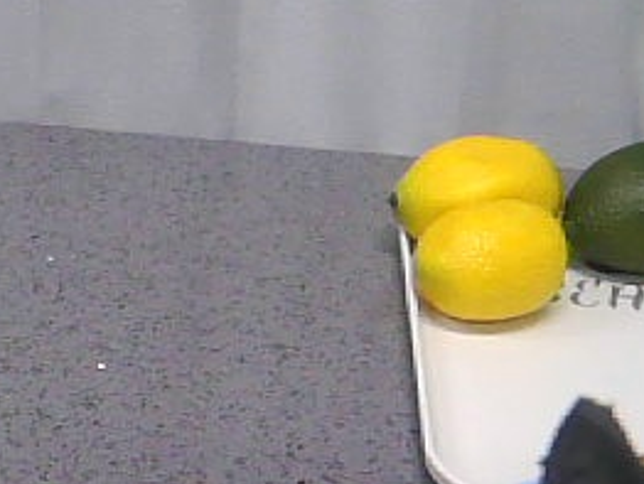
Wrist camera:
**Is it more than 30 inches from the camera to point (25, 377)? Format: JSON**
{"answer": false}

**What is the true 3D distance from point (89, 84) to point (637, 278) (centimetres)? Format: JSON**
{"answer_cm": 34.6}

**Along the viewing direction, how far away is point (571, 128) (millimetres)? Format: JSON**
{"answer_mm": 773}

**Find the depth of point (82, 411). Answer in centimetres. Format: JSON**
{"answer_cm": 48.2}

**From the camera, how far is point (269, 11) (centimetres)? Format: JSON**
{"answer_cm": 73.5}

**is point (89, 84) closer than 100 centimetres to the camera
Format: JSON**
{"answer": true}

